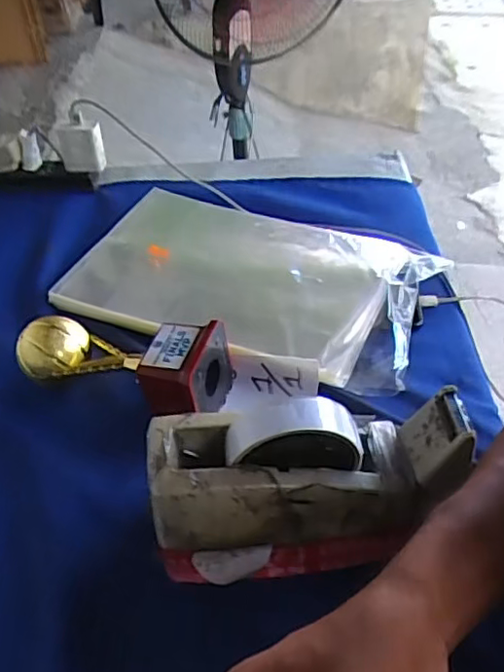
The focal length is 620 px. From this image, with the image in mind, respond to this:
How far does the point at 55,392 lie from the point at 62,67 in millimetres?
1914

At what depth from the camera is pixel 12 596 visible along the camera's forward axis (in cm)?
42.3

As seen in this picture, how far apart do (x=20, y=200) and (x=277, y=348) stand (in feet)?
1.27

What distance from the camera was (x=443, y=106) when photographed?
2.48m

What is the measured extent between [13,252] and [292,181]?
0.33 metres

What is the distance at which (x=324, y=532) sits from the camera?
38.6 centimetres

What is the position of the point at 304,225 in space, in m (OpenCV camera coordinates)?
(0.056, -0.118, 0.671)

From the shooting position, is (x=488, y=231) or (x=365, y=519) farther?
(x=488, y=231)

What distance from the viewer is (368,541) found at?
39.7cm

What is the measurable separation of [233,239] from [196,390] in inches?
9.11

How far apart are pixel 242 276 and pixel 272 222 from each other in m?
0.10

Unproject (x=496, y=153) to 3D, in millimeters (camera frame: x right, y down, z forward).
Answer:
(973, -724, 2474)

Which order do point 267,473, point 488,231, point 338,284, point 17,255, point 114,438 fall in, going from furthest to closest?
point 488,231, point 17,255, point 338,284, point 114,438, point 267,473

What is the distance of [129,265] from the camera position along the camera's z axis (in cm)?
63.9

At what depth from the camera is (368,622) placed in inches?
9.57

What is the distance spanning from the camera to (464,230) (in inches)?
85.44

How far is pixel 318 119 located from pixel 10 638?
2.27m

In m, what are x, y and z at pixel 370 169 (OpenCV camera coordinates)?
(0.142, -0.198, 0.748)

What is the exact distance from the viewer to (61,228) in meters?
0.71

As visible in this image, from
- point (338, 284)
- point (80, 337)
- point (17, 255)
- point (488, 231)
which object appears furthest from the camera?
point (488, 231)

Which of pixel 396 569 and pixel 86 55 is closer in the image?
pixel 396 569

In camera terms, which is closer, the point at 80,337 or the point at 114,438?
the point at 114,438

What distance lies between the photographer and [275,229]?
66.7 cm
